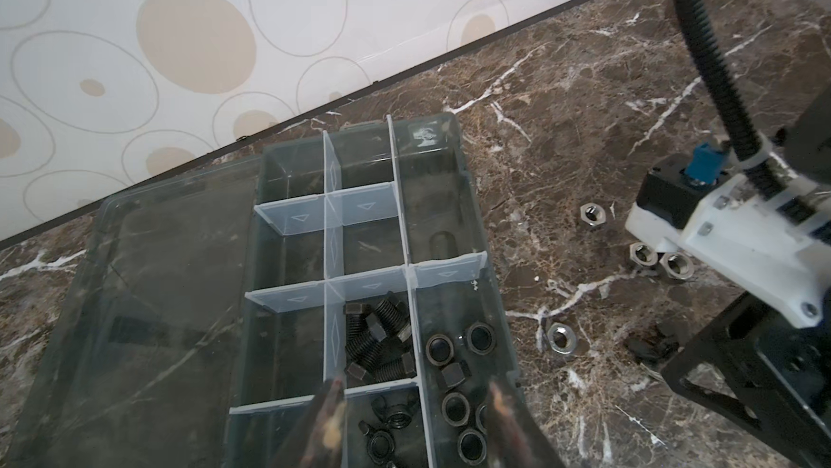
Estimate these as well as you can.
Q1. Should a hand pushing the silver nut seen at (x=591, y=210) toward the gripper rest on its left side, camera's view?
A) yes B) no
A1. B

Q2. A curtain is raised over the photo from its bottom edge. Which of the black nut seen at (x=480, y=333) or the silver nut seen at (x=591, y=210) gets covered first?
A) the black nut B) the silver nut
A2. A

Q3. Starting a slow downward pan at the top of the picture, which would a viewer see before the other: the silver nut seen at (x=591, y=210) or the black nut seen at (x=480, y=333)?
A) the silver nut B) the black nut
A3. A

